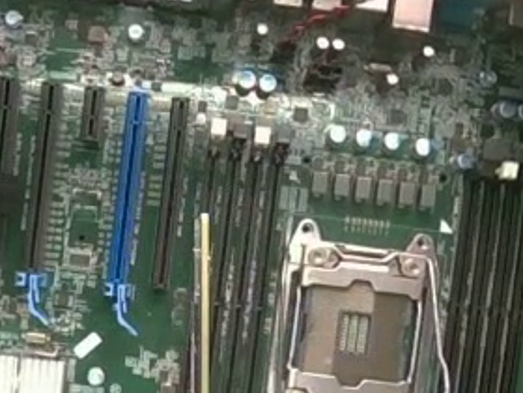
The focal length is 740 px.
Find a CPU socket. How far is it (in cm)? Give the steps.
Location: (350, 324)
Edge pixels: (276, 323), (430, 340)
Apparent size = √((430 − 276)² + (340 − 323)²) = 155 px
Physical size ≈ 7.5 cm
Depth = focal length × physical size / apparent size = 740 × 7.5 / 155 = 35.8 cm
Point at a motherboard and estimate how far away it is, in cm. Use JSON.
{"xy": [367, 165], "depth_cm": 35.4}
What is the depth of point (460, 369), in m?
0.356
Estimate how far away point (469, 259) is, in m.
0.355
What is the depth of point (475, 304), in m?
0.355
